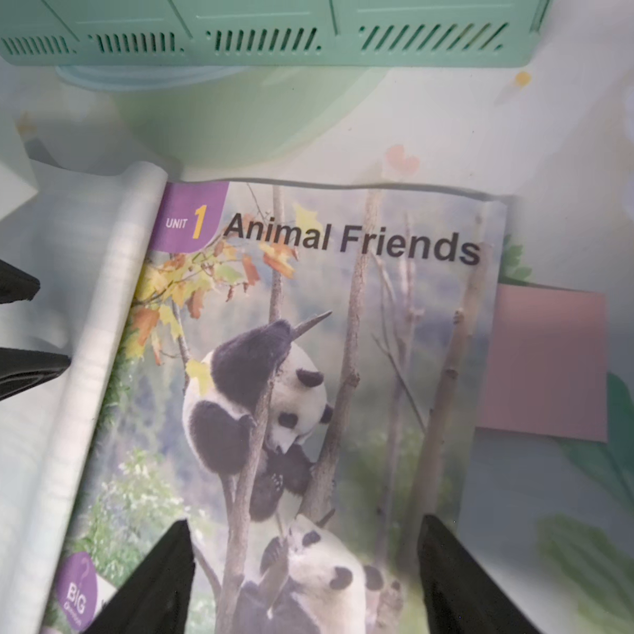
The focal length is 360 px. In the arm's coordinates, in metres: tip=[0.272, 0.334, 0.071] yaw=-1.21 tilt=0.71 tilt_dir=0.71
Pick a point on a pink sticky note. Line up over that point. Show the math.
Pink sticky note: at (546, 379)
Spot straight below the gripper: (329, 484)
Gap right in the image ~ 0.082 m
Gap up in the image ~ 0.039 m
Image right, in the arm's axes = (cos(yaw), sin(yaw)) = (cos(-1.21), sin(-1.21)) = (0.353, -0.936)
Image up, in the arm's axes = (-sin(yaw), cos(yaw)) = (0.936, 0.353)
Move = gap right * image right + gap up * image up = 0.082 * (0.353, -0.936) + 0.039 * (0.936, 0.353) = (0.065, -0.063) m
New position = tip + move = (0.272, 0.334) + (0.065, -0.063) = (0.337, 0.271) m
Distance to move = sqrt(0.065**2 + (-0.063)**2) = 0.091 m
Lined up before moving (within 0.02 m)? 0.091 >= 0.02, so no
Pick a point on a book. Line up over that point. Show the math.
Book: at (285, 426)
Spot straight below the gripper: (329, 484)
Gap right in the image ~ -0.018 m
Gap up in the image ~ 0.022 m
Image right, in the arm's axes = (cos(yaw), sin(yaw)) = (cos(-1.21), sin(-1.21)) = (0.353, -0.936)
Image up, in the arm's axes = (-sin(yaw), cos(yaw)) = (0.936, 0.353)
Move = gap right * image right + gap up * image up = -0.018 * (0.353, -0.936) + 0.022 * (0.936, 0.353) = (0.014, 0.025) m
New position = tip + move = (0.272, 0.334) + (0.014, 0.025) = (0.286, 0.359) m
Distance to move = sqrt(0.014**2 + 0.025**2) = 0.029 m
Lined up before moving (within 0.02 m)? 0.029 >= 0.02, so no
